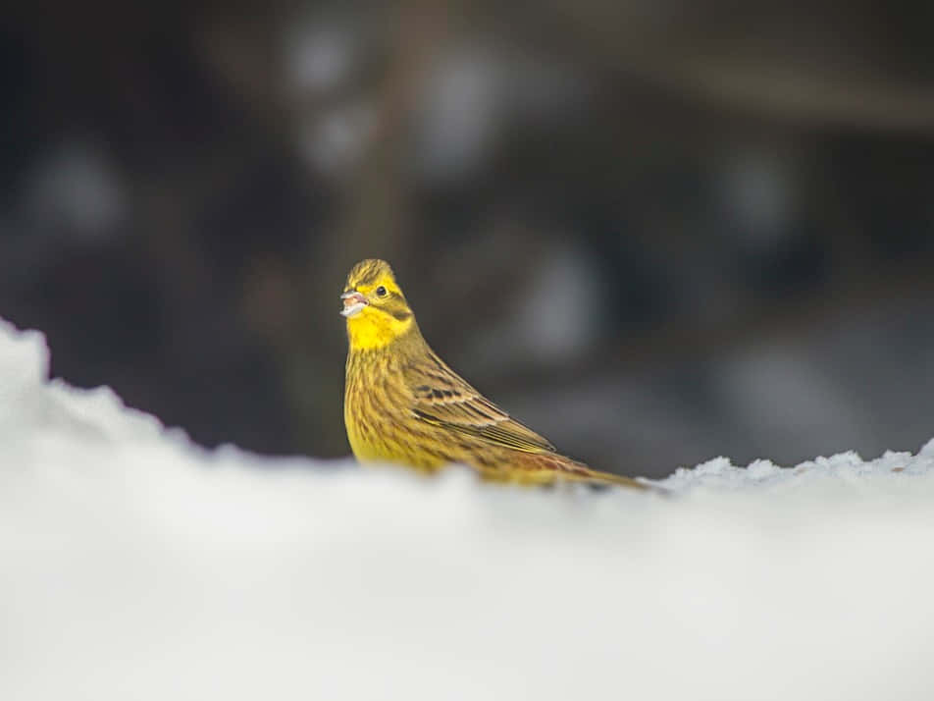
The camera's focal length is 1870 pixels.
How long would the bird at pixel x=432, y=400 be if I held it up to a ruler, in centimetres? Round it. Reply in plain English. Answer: Based on the photo, the length of the bird at pixel x=432, y=400 is estimated at 15 cm.
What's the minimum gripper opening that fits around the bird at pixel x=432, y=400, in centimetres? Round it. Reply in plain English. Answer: The span of the bird at pixel x=432, y=400 from edge to edge is 5 cm.
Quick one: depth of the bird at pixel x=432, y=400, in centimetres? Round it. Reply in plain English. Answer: Seen from the camera, the bird at pixel x=432, y=400 lies at a depth of 80 cm.
